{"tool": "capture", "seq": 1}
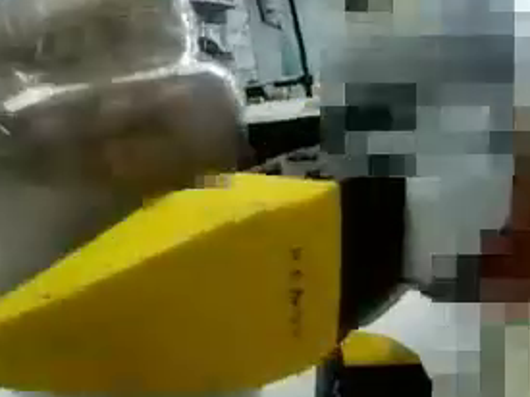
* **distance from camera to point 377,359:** 9.9 centimetres.
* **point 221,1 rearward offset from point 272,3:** 198.3 centimetres.
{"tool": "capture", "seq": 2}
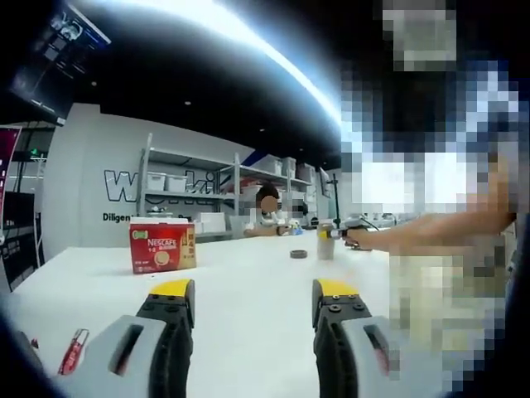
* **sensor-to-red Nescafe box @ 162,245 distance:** 52.0 centimetres.
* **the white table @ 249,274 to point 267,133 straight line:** 322.3 centimetres.
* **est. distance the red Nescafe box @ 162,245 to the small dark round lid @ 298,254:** 55.3 centimetres.
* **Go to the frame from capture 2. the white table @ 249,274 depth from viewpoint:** 54.9 centimetres.
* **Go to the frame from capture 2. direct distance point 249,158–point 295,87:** 208.6 centimetres.
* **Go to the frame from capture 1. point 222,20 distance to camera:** 434.9 centimetres.
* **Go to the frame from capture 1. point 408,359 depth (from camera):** 9.9 centimetres.
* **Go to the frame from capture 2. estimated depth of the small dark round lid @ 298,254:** 73.6 centimetres.
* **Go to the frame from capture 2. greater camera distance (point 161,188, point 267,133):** Point 267,133.
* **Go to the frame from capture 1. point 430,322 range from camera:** 21.4 centimetres.
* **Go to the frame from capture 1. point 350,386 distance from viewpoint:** 8.8 centimetres.
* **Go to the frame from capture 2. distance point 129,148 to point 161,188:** 98.4 centimetres.
